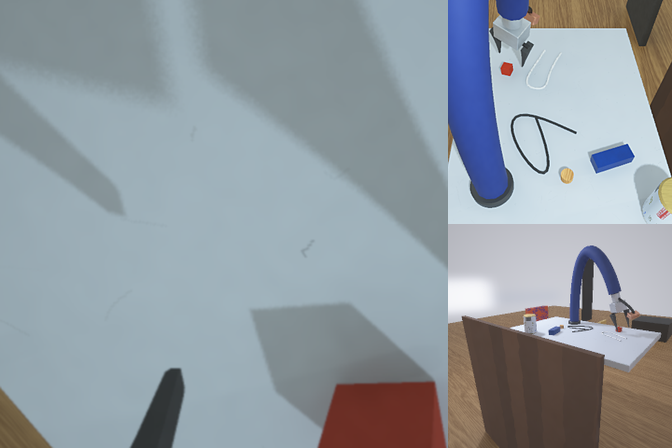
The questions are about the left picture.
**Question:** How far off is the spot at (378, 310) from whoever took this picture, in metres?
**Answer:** Maybe 0.124 m.

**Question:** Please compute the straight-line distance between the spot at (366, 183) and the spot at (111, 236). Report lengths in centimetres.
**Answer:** Estimated: 6.9 cm.

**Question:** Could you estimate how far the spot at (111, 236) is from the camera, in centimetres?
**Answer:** Somewhere near 14.6 cm.

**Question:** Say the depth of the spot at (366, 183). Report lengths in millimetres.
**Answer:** 112 mm, roughly.

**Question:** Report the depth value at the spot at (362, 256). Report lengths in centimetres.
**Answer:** The spot at (362, 256) sits about 12.0 cm away.

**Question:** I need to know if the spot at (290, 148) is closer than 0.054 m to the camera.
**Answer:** No.

